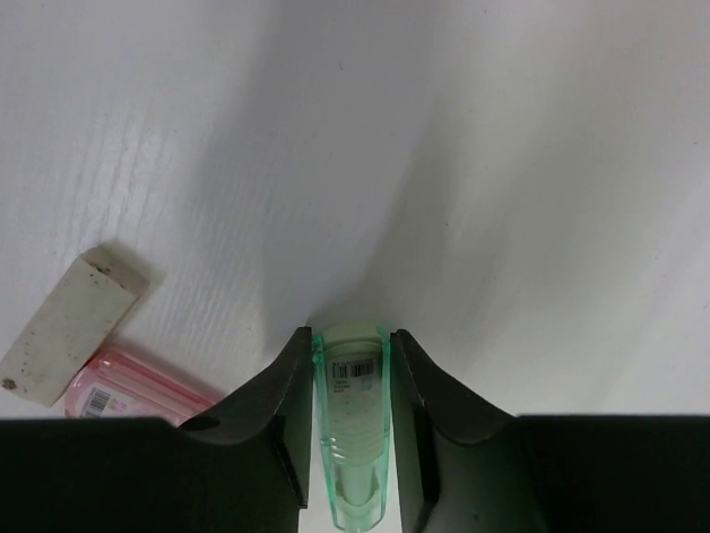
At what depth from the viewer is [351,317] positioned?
0.494ft

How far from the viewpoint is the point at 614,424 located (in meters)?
0.033

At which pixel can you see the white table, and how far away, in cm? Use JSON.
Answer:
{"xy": [500, 166], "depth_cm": 13.8}

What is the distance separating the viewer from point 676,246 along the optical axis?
148 millimetres

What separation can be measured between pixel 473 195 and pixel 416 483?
3.56 inches

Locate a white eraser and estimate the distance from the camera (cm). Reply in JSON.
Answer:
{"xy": [65, 325], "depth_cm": 14.0}

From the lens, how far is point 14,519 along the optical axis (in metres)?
0.029

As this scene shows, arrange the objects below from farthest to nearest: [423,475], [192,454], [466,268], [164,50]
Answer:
[466,268] → [164,50] → [423,475] → [192,454]

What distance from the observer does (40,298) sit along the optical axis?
0.145 meters

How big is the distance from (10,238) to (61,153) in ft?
0.109

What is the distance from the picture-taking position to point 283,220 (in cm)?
14.1

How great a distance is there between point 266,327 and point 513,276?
8.6cm

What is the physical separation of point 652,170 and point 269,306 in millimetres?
132

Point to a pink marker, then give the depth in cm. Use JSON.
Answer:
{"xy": [132, 387], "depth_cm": 14.4}

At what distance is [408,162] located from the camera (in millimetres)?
137

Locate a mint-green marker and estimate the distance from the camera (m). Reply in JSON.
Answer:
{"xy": [351, 432], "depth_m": 0.143}

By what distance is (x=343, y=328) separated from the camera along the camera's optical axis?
147mm

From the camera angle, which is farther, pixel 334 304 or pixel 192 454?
pixel 334 304

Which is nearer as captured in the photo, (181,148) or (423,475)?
(423,475)

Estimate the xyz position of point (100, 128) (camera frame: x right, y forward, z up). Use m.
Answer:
(-0.075, 0.131, 0.040)

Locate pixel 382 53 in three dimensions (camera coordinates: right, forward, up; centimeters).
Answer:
(0.8, 12.7, 6.1)
